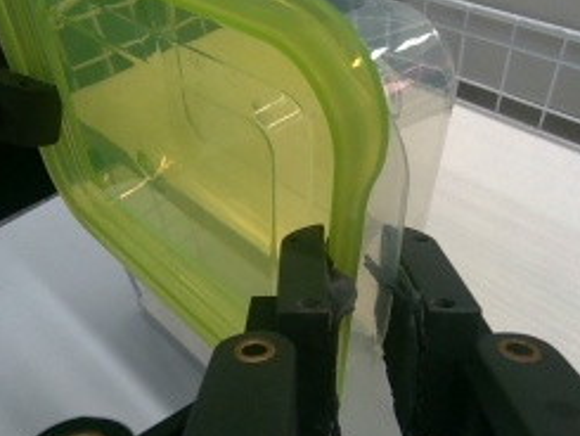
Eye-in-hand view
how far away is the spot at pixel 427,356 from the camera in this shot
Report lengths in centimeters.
7.2 centimeters
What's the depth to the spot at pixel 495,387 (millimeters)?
59 millimeters
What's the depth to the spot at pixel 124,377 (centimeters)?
40.1 centimeters
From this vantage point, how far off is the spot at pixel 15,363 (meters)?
0.419 meters
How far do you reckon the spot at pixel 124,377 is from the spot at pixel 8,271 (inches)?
7.2 inches
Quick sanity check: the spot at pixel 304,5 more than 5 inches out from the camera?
no
